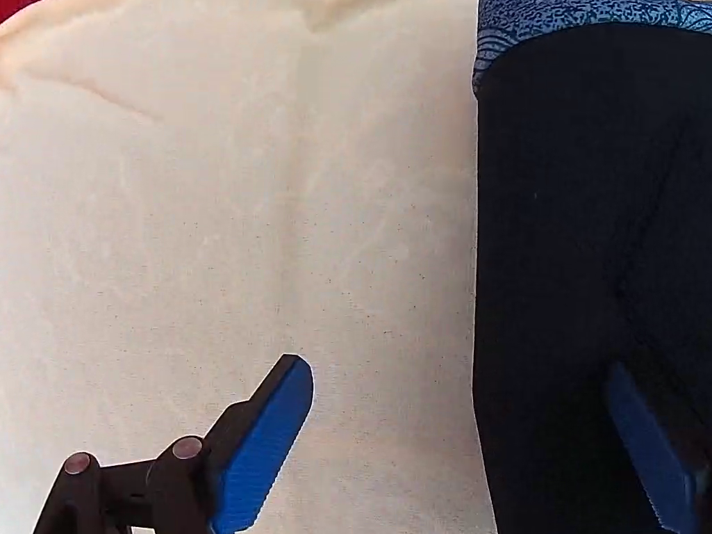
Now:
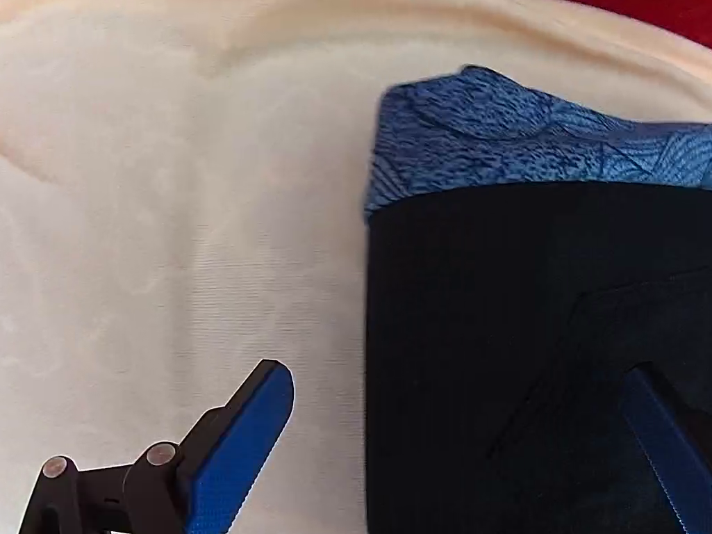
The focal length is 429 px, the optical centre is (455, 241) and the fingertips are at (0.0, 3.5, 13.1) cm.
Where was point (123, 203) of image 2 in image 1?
[233, 142]
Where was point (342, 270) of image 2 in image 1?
[453, 172]
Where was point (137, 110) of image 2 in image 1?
[247, 62]
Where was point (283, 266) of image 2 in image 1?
[393, 176]
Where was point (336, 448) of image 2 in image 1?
[447, 357]
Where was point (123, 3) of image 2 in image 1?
out of view
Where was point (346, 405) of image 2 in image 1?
[459, 303]
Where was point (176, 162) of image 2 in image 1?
[285, 102]
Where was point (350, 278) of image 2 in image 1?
[460, 177]
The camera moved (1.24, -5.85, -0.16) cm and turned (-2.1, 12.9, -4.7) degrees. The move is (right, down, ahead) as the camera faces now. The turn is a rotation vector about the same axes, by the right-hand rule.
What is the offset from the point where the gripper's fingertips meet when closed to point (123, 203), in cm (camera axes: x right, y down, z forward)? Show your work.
In image 1: (233, 142)
Lens distortion: too large to triangulate
Depth ≈ 16.4 cm
Right of the camera ≈ -16.4 cm
Down from the camera ≈ -1.9 cm
From the fingertips = (right, down, depth) - fingertips = (-16.4, -1.9, 16.4) - (0.0, 3.5, 13.1) = (-16.4, -5.4, 3.3) cm
Would the fingertips close on that exact spot? no
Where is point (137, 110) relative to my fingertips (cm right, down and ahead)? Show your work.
In image 1: (247, 62)
Lens distortion: too large to triangulate
Depth ≈ 17.1 cm
Right of the camera ≈ -16.6 cm
Down from the camera ≈ -6.8 cm
From the fingertips = (right, down, depth) - fingertips = (-16.6, -6.8, 17.1) - (0.0, 3.5, 13.1) = (-16.6, -10.3, 4.0) cm
Would the fingertips close on that exact spot? no
